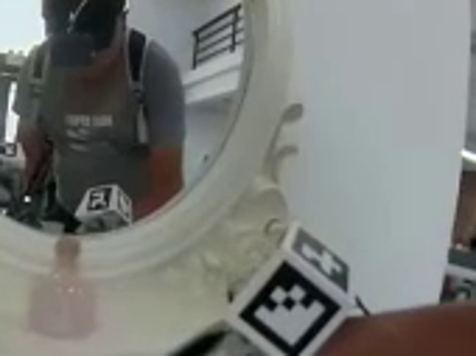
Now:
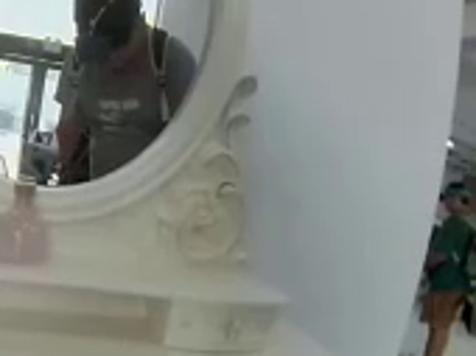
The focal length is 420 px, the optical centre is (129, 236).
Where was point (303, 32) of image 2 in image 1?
[339, 52]
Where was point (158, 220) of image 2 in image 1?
[206, 267]
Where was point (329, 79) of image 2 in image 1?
[362, 101]
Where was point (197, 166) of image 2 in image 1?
[246, 205]
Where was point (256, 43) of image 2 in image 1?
[300, 65]
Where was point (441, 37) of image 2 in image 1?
[450, 47]
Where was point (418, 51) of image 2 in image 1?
[437, 66]
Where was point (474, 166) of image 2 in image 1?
hidden
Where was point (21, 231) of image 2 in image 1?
[66, 297]
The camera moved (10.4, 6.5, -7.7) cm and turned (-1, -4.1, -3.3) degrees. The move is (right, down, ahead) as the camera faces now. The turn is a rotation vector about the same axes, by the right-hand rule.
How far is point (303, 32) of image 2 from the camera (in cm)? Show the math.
Same point in image 1: (339, 52)
Lens distortion: too large to triangulate
Depth by eye ~ 68.0 cm
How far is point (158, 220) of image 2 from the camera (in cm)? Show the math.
Same point in image 1: (206, 267)
Lens distortion: small
Corrected for the turn = (206, 267) rotated by (1, 4.1, 3.3) degrees = (236, 265)
Parallax in x = 236 - 158 = 78 px
Pixels from centre = 236 - 129 = 107 px
Depth = (focal length * move right - pixels from centre * move ahead) / parallax = (420 * 10.4 - 107 * (-7.7)) / 78 = (4368 - (-823.9)) / 78 = 5191.9 / 78 = 66.6 cm
